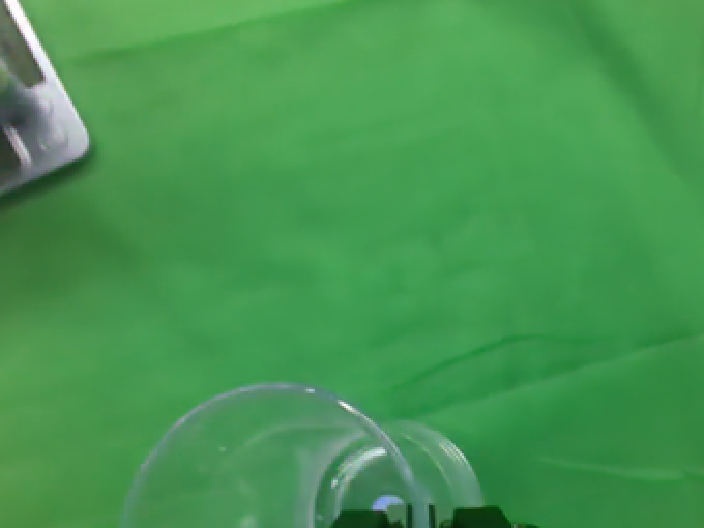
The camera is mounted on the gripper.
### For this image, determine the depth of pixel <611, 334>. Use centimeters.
40.2 centimetres, roughly.

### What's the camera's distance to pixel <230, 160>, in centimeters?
It's roughly 38.9 centimetres from the lens.

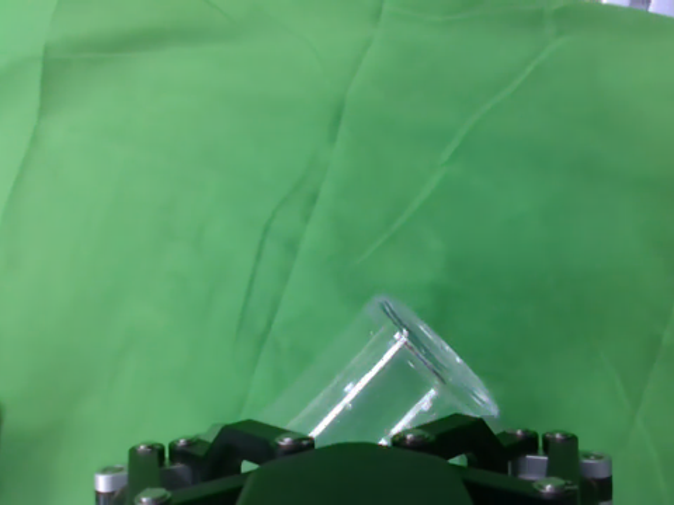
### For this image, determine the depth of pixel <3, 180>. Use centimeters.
38.3 centimetres, roughly.

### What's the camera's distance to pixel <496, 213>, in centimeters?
It's roughly 30.7 centimetres from the lens.

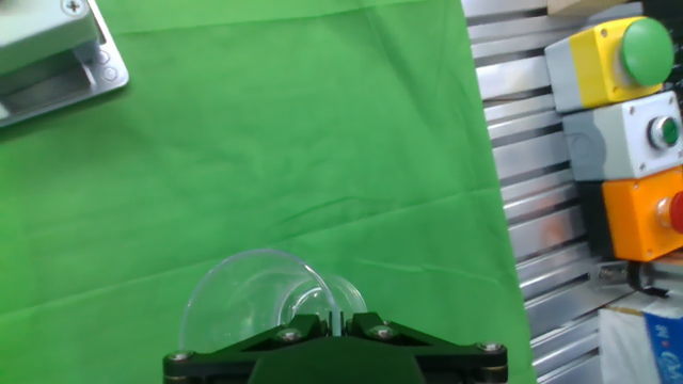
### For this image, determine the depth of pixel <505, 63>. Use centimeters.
47.8 centimetres, roughly.

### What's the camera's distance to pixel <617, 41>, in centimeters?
It's roughly 43.4 centimetres from the lens.

